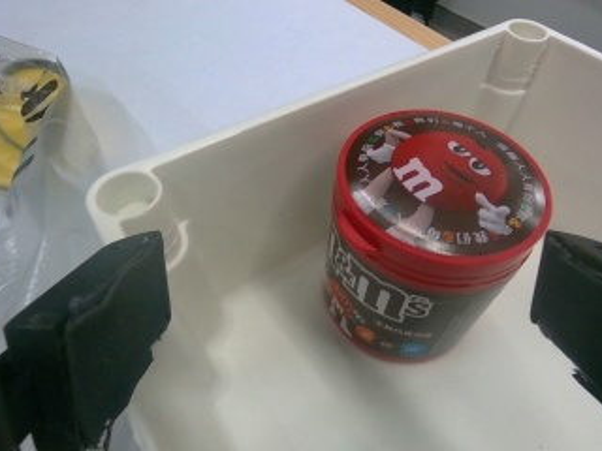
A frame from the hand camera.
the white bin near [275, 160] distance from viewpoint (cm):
14.0
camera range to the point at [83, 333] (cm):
6.2
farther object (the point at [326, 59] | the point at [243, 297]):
point at [326, 59]
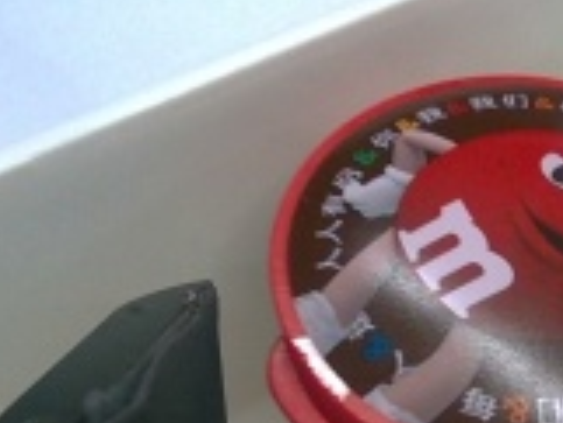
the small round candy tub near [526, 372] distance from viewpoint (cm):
7.8
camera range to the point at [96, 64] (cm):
25.2
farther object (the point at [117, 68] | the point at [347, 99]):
point at [117, 68]
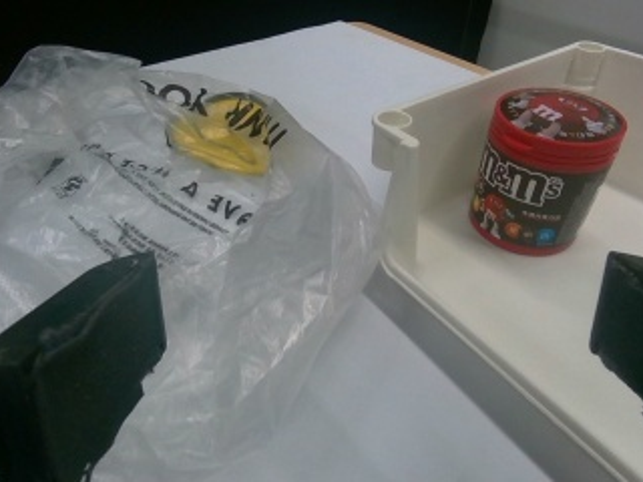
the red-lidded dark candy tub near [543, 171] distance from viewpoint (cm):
21.0
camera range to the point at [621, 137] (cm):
20.3
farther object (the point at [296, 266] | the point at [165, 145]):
point at [165, 145]
